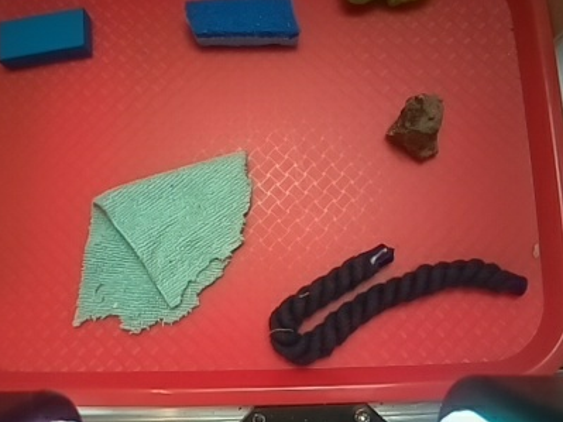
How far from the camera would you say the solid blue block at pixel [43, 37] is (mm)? roughly 320 mm
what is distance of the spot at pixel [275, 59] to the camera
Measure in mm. roughly 334 mm
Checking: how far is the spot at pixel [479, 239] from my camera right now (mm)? roughly 320 mm
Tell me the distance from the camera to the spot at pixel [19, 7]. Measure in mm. roughly 332 mm
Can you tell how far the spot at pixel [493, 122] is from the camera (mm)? roughly 337 mm
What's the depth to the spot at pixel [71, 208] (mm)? roughly 307 mm
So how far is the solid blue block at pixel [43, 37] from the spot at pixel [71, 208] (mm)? roughly 124 mm
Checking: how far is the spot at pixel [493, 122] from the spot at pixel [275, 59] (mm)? roughly 158 mm
